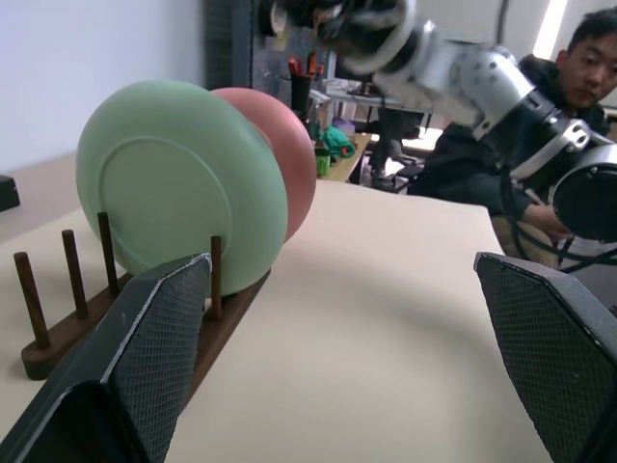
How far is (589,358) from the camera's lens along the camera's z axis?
0.062 m

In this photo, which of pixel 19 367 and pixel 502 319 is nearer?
pixel 502 319

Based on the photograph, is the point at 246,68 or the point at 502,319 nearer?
the point at 502,319

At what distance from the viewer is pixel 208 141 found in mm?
241

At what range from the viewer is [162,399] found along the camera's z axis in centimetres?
7.0

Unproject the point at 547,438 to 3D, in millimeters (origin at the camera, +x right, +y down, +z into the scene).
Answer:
(46, 39, 72)

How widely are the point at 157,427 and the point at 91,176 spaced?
0.246 meters

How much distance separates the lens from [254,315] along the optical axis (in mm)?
337

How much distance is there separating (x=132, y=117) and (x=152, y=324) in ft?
0.701

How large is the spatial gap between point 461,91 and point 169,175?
0.780ft

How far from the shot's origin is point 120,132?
0.806ft

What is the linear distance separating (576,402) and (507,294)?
0.027 metres

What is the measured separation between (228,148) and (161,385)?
19.4cm

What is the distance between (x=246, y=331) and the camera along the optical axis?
317mm

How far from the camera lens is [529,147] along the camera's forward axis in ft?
0.994

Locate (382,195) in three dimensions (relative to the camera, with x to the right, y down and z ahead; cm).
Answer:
(13.6, -7.2, 69.9)

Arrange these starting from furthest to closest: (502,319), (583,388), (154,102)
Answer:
(154,102)
(502,319)
(583,388)

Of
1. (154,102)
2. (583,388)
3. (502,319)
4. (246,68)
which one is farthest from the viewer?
(246,68)

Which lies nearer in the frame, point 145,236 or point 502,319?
point 502,319

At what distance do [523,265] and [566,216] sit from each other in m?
0.255

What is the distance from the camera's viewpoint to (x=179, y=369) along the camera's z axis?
3.09 inches

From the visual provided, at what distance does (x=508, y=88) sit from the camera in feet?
0.982

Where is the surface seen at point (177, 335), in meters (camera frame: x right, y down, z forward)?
(-0.027, 0.021, 0.078)
